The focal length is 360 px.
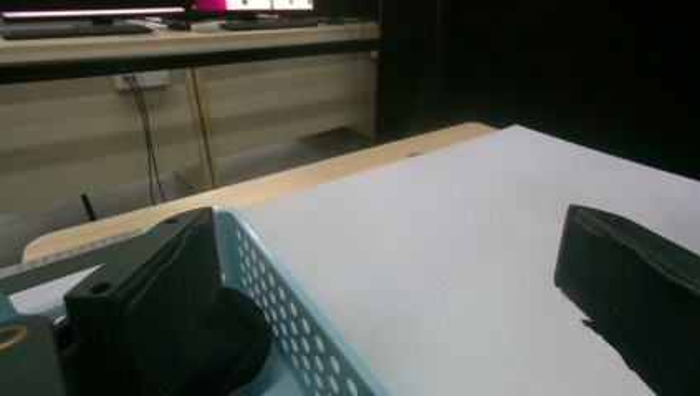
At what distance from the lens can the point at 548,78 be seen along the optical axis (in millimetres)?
966

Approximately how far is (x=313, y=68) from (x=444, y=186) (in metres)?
1.317

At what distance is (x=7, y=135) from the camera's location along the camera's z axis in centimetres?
109.7

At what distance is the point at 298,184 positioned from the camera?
0.538 m

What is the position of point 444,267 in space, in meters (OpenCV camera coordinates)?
(0.094, 0.069, 0.357)

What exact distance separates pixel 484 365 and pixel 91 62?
103.0cm

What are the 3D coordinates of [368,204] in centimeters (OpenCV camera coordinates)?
(2.3, 0.8, 45.7)

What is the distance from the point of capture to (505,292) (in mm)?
330

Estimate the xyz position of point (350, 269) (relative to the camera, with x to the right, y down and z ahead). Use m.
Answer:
(0.000, 0.070, 0.353)

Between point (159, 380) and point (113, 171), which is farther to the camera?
point (113, 171)

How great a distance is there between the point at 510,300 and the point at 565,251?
263 millimetres

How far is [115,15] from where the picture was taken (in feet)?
4.488

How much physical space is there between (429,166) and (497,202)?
0.413ft

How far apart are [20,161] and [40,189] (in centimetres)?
10.7

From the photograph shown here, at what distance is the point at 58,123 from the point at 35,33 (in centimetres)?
27.9

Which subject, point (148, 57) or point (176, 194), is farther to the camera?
point (176, 194)

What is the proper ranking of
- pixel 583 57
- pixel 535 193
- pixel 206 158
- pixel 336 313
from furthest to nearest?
1. pixel 206 158
2. pixel 583 57
3. pixel 535 193
4. pixel 336 313

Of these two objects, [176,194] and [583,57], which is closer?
[583,57]

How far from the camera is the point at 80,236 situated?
1.381 ft

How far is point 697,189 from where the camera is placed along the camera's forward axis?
51.3 cm

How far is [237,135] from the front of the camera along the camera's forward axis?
1561 mm

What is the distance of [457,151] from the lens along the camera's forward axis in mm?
611

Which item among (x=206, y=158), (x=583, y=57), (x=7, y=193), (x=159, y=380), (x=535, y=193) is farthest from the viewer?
(x=206, y=158)
